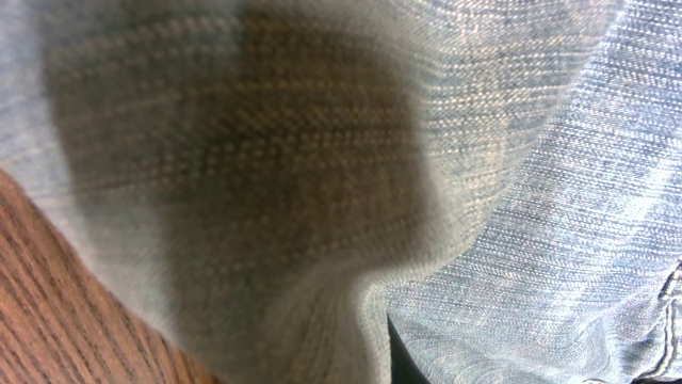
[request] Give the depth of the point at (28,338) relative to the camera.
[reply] 3.0 inches.
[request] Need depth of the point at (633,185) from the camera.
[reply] 4.8 inches.
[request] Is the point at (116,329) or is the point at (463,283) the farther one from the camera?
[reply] The point at (463,283).
